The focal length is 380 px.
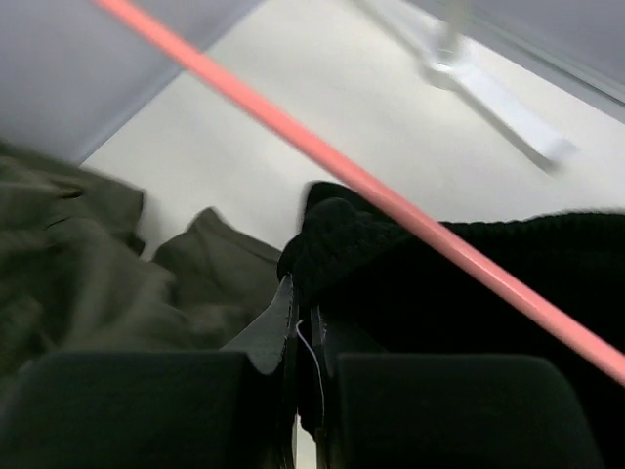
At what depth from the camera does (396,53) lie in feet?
1.65

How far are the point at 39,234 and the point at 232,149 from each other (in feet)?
1.19

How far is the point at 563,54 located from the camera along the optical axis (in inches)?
18.07

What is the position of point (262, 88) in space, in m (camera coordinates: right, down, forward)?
(-0.072, -0.209, 0.531)

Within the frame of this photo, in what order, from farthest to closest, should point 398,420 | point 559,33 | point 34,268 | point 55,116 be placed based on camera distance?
point 55,116
point 559,33
point 34,268
point 398,420

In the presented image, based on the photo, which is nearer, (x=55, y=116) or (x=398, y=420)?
(x=398, y=420)

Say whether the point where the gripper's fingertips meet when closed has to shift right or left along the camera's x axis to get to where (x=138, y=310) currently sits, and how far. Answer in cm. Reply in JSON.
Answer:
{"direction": "left", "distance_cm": 8.5}

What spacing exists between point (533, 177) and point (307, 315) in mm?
400

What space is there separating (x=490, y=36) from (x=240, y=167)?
1.206ft

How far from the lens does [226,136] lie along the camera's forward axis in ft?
1.70

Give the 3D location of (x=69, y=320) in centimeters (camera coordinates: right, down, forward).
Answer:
(-11.0, 3.7, 16.9)

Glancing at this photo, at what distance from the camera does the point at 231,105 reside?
53.2 cm

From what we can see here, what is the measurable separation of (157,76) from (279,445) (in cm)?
62.6

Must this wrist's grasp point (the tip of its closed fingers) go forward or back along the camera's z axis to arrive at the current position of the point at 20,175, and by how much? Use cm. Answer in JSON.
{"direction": "forward", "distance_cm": 5.0}

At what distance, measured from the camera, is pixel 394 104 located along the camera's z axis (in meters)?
0.48

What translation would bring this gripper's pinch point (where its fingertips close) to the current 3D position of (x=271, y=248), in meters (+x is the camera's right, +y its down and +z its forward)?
(-0.046, -0.007, 0.291)

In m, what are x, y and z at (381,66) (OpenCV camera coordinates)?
(0.089, -0.226, 0.500)

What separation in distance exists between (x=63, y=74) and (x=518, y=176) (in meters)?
0.57

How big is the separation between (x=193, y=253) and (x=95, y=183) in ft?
0.42

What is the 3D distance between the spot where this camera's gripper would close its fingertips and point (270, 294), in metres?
0.26

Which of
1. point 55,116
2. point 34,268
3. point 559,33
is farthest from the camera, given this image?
point 55,116

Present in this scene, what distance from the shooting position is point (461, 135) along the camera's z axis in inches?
17.52

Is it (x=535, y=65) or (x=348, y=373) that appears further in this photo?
(x=535, y=65)

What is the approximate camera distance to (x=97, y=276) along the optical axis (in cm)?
20.4

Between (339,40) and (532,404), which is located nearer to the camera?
(532,404)

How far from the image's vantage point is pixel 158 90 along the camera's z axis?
1.891 ft

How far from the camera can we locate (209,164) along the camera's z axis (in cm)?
50.8
